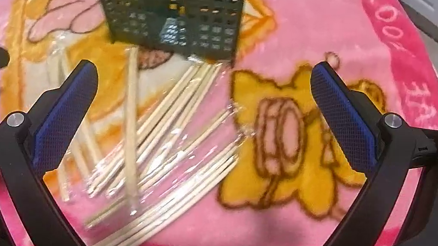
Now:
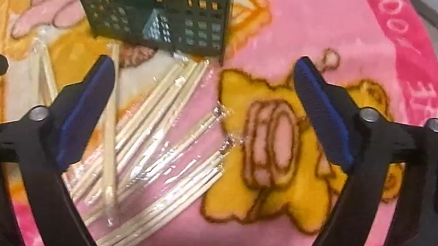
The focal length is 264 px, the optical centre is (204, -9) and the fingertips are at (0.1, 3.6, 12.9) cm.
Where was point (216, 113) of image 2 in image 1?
[229, 109]
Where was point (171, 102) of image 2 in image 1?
[188, 100]
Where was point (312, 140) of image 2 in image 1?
[317, 133]
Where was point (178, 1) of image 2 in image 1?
[196, 8]
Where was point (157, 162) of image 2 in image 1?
[176, 154]
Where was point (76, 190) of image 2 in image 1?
[98, 182]
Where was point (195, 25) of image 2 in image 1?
[209, 31]
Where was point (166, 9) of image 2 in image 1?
[182, 16]
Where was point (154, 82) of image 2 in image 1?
[171, 82]
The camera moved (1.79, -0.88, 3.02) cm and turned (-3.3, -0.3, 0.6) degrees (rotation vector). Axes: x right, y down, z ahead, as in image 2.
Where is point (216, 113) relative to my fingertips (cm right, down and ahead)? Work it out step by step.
Match in image 1: (229, 109)
Lens distortion: large, but it has little effect on this depth
Corrected for the turn = (229, 109) rotated by (3.3, 0.3, -0.6) degrees = (231, 91)
Disparity in y = 91 - 113 = -22 px
Pixels from centre = 91 - (-9) = 100 px
Depth = (focal length * move down - pixels from centre * move ahead) / disparity = (264 * (-0.88) - 100 * 3.02) / (-22) = (-232.32 - 302) / (-22) = -534.32 / (-22) = 24.3 cm
Right of the camera ≈ 1.2 cm
Down from the camera ≈ 12.2 cm
From the fingertips = (right, down, depth) - fingertips = (1.2, 12.2, 24.3) - (0.1, 3.6, 12.9) = (1.1, 8.6, 11.4) cm
Is that point where the fingertips would close? no
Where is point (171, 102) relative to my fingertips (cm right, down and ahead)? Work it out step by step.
Match in image 1: (188, 100)
Lens distortion: small
Corrected for the turn = (188, 100) rotated by (3.3, 0.3, -0.6) degrees = (191, 83)
Disparity in x = 191 - 171 = 20 px
Pixels from centre = 191 - 204 = -13 px
Depth = (focal length * move right - pixels from centre * move ahead) / disparity = (264 * 1.79 - (-13) * 3.02) / 20 = (472.56 - (-39.26)) / 20 = 511.82 / 20 = 25.6 cm
Right of the camera ≈ -3.4 cm
Down from the camera ≈ 11.6 cm
From the fingertips = (right, down, depth) - fingertips = (-3.4, 11.6, 25.6) - (0.1, 3.6, 12.9) = (-3.5, 8.0, 12.7) cm
Is that point where the fingertips would close? no
